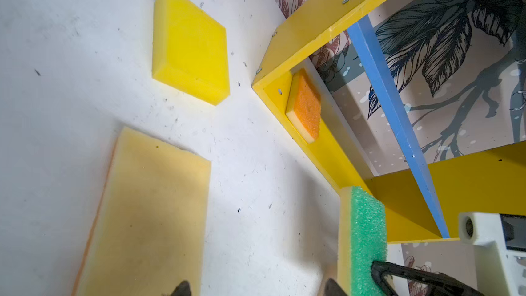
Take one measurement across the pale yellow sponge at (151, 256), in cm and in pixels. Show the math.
Actual size: about 7.3 cm
Endpoints: (88, 238), (201, 271)
Size in the image = sqrt((201 - 88)^2 + (271 - 238)^2) = 118 px
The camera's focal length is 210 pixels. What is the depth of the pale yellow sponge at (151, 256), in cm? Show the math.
Depth = focal length * actual size / size in the image = 210 * 7.3 / 118 = 13.0 cm
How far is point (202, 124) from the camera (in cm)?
21.6
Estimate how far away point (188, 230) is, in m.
0.154
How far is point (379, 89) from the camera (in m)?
0.259
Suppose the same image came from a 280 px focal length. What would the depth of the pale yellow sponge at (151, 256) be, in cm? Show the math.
Depth = focal length * actual size / size in the image = 280 * 7.3 / 118 = 17.3 cm
